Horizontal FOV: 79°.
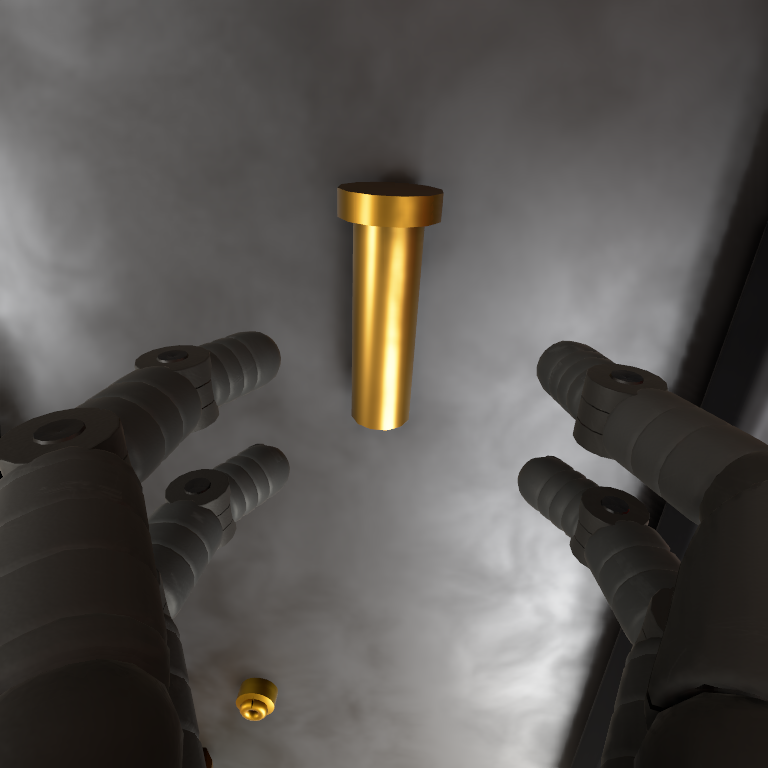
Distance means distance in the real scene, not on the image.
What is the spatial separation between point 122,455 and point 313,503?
196 millimetres

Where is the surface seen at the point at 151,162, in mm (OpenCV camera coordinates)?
(-96, -91, 192)

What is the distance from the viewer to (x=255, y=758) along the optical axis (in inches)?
15.25

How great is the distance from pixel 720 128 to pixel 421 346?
0.471 ft

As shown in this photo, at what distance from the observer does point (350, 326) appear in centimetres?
21.9

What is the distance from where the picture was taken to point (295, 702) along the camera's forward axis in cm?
35.1

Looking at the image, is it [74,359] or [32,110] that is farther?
[74,359]

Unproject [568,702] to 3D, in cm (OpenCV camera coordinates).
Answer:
(13.3, 23.0, 33.7)

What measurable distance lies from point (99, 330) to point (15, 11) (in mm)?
124

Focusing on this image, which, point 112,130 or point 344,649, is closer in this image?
point 112,130

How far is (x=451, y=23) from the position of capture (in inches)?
6.59

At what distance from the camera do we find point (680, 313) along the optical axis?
0.688ft

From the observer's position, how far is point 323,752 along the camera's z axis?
1.244 feet

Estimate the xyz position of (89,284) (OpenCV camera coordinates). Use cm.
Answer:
(-13.6, -4.6, 21.5)

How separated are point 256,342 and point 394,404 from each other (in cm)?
9.5

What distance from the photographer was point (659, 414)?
3.47 inches

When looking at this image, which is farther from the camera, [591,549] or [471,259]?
[471,259]

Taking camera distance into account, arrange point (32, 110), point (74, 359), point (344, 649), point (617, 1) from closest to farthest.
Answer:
1. point (617, 1)
2. point (32, 110)
3. point (74, 359)
4. point (344, 649)

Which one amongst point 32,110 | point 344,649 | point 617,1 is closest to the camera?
point 617,1

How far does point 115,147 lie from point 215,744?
0.436 meters

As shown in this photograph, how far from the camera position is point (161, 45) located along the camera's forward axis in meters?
0.174

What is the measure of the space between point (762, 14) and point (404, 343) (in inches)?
6.68

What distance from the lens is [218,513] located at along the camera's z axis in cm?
12.0
